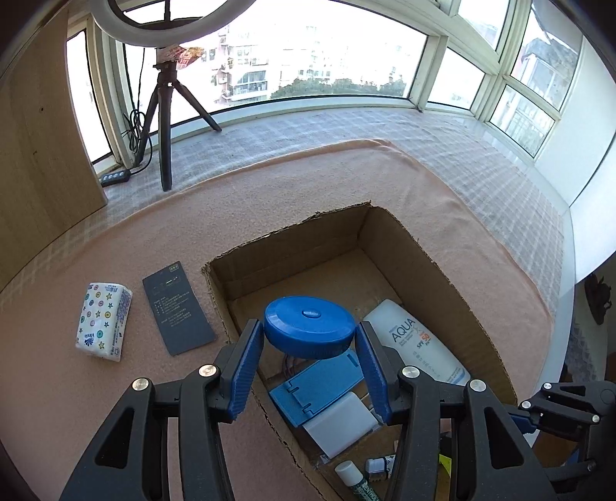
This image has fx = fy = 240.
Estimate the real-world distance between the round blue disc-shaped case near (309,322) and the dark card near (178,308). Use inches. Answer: roughly 6.2 in
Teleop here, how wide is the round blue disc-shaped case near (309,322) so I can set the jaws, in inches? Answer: That'd be about 1.8 in.
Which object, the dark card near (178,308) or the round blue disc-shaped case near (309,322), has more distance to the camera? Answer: The dark card is more distant.
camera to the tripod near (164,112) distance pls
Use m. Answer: It's 0.240 m away.
